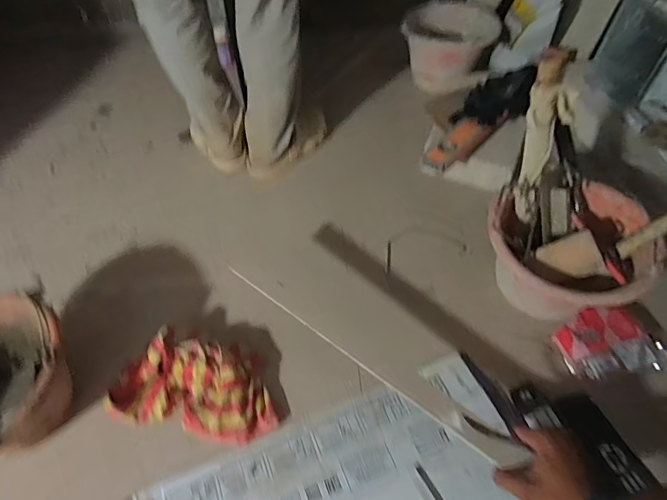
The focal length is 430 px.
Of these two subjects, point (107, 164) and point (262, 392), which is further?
point (107, 164)

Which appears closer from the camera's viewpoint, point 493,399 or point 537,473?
point 537,473

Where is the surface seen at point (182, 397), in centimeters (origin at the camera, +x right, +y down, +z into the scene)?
(-25.1, 24.3, 70.7)

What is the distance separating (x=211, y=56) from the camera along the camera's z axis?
849 millimetres

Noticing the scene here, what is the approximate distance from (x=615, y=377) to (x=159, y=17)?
98.6cm

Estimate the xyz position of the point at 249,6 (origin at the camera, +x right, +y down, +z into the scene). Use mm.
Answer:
(-152, -439, 740)

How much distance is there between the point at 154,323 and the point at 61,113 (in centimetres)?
79.8

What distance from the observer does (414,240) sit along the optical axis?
2.882 ft

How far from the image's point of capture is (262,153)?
988 mm

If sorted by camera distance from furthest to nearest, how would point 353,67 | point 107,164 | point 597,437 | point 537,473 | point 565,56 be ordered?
point 353,67
point 565,56
point 107,164
point 597,437
point 537,473

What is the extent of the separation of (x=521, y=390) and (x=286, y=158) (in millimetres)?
671

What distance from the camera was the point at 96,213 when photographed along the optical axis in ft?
3.11

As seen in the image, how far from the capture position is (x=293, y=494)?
639 millimetres

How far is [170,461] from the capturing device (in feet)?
2.27

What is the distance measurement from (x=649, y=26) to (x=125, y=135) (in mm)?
1239

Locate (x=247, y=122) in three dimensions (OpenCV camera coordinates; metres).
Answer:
(-0.198, -0.292, 0.951)

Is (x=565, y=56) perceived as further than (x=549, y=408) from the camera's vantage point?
Yes

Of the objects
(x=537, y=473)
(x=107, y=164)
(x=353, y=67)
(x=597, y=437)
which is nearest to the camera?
(x=537, y=473)

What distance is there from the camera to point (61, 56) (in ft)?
4.27

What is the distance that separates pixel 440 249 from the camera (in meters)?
0.88

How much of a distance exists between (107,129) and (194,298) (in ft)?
1.98

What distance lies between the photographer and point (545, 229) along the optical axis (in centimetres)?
75.1

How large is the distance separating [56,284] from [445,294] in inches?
30.68
